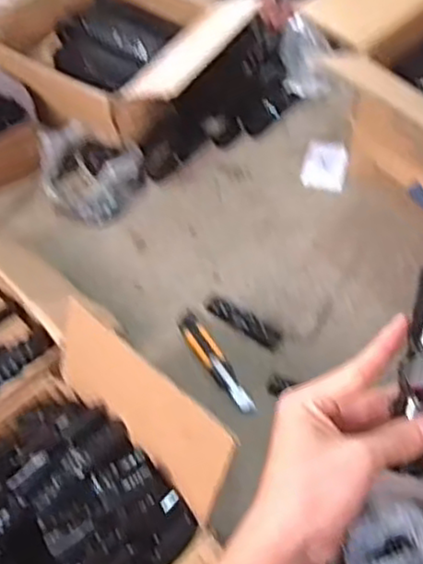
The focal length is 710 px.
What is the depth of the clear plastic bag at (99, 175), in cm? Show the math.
Edges: (40, 180), (147, 180)
Actual span ≈ 18.4 cm
Span in the image = 147 − 40 = 107 px
Distance = focal length × actual span ÷ span in the image = 710 × 18.4 ÷ 107 = 122.1 cm
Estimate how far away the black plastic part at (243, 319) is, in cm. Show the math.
Edges: (206, 299), (280, 344)
Actual span ≈ 13.2 cm
Span in the image = √((280 − 206)² + (344 − 299)²) = 87 px
Distance = focal length × actual span ÷ span in the image = 710 × 13.2 ÷ 87 = 107.7 cm
